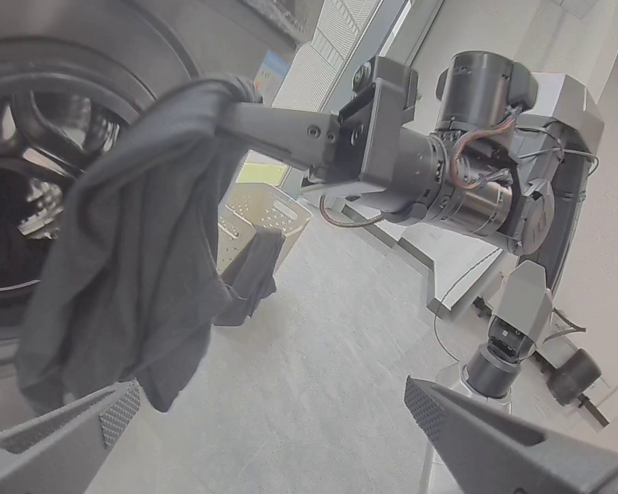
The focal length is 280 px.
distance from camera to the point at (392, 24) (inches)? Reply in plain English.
Measured from the camera, the point at (392, 24) is 62.2 in away.
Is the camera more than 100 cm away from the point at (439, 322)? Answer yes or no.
yes
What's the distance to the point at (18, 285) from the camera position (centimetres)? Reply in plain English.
The point at (18, 285) is at a depth of 26.8 cm.
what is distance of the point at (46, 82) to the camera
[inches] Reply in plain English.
In camera coordinates, the point at (46, 82) has a depth of 5.2 in.
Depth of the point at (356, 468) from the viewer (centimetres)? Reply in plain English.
Relative to the camera, the point at (356, 468) sits at a depth of 66.8 cm.
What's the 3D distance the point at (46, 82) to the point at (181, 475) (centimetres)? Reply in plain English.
Measured in 3D, the distance from the point at (46, 82) to the point at (181, 475) is 67.2 cm.
